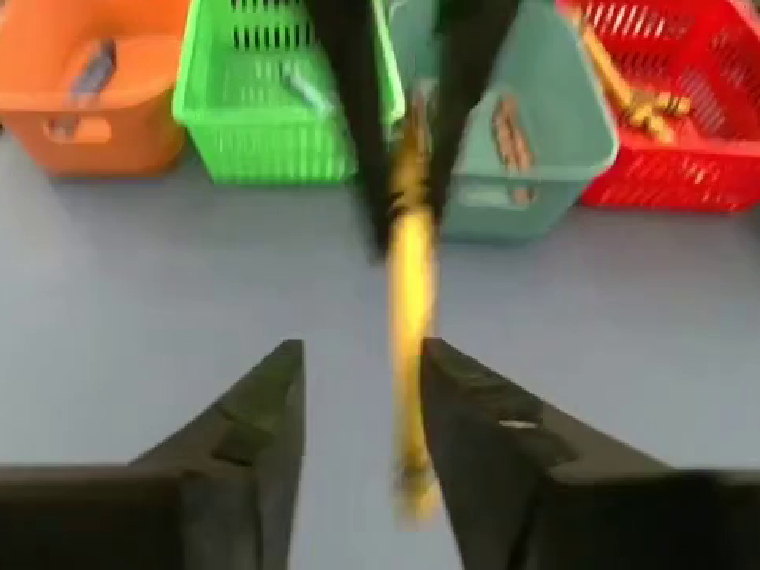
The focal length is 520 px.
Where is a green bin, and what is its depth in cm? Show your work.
Location: (542, 68)
Edges: (498, 239), (582, 48)
Size in the image = sqrt((582 - 498)^2 + (239 - 48)^2) = 209 px
Physical size ≈ 11.4 cm
Distance from the camera = focal length * physical size / size in the image = 520 * 11.4 / 209 = 28.4 cm
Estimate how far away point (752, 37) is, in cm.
29.6
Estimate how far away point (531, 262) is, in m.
0.269
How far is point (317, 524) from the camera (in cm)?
19.6
